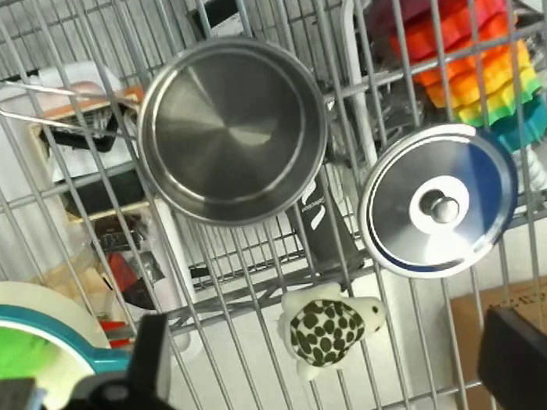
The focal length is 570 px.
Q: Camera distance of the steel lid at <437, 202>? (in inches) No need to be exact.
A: Approx. 14 inches
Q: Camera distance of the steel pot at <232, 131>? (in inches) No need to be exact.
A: Approx. 13 inches
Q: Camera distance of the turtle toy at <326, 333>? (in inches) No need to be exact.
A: Approx. 14 inches
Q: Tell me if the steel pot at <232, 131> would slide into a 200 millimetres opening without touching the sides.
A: Yes
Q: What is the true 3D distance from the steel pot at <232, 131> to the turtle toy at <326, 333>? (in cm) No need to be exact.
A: Approx. 14 centimetres
